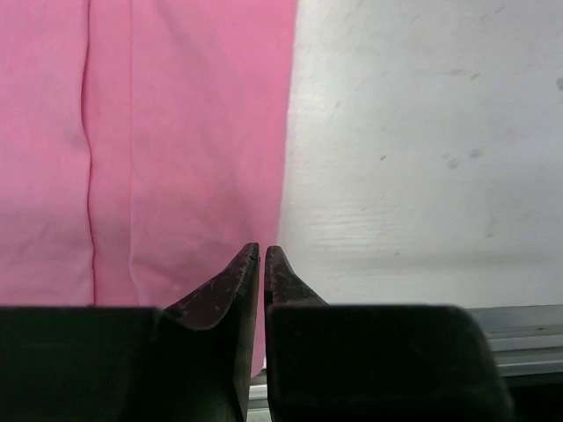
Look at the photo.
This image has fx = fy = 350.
* **nearer the camera, the point at (x=215, y=382) or the point at (x=72, y=269):** point at (x=215, y=382)
* **point-to-point distance the point at (x=215, y=382)–the point at (x=72, y=269) (mm):** 157
* **additional distance the point at (x=494, y=229) beyond the point at (x=67, y=134) (mm):** 42
* **the point at (x=522, y=110) z-depth (mm):** 205
* **the point at (x=85, y=273) z distance from camera (mm):** 193
* **lens-to-point at (x=498, y=137) distance (mm):** 207
* **real distance the point at (x=85, y=273) to the point at (x=494, y=229) (mm):** 249
